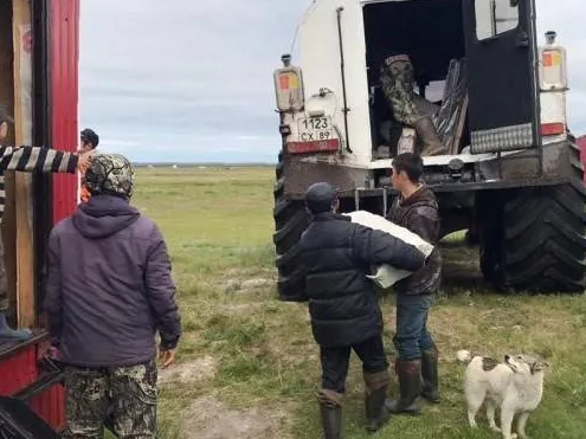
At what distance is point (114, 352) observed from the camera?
339 cm

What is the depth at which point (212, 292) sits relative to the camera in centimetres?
764

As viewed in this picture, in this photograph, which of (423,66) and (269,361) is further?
(423,66)

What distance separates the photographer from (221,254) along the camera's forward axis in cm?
1120

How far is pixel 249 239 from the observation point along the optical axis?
623 inches

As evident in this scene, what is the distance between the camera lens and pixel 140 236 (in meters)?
3.39

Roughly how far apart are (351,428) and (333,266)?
1.04 metres

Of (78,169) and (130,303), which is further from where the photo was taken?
(78,169)

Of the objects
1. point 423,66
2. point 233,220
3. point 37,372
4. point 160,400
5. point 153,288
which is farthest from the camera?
point 233,220

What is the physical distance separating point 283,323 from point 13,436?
308 centimetres

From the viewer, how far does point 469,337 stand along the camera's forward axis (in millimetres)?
5686

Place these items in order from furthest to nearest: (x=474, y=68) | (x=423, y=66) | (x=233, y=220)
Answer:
(x=233, y=220), (x=423, y=66), (x=474, y=68)

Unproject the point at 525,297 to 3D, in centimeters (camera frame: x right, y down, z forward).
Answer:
(205, 69, 669)

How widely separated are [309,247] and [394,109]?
337 cm

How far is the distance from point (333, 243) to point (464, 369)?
1.69 meters

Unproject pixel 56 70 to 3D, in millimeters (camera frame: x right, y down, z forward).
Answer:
(-1277, -810, 4302)

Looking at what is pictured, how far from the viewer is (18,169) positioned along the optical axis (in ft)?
12.8

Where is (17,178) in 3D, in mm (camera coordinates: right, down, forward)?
(-1529, -233, 4455)

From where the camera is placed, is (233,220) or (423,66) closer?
(423,66)

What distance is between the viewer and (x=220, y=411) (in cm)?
479

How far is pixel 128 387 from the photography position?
345cm

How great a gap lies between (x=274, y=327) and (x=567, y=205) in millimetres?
2708

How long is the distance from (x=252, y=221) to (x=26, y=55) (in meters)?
18.3
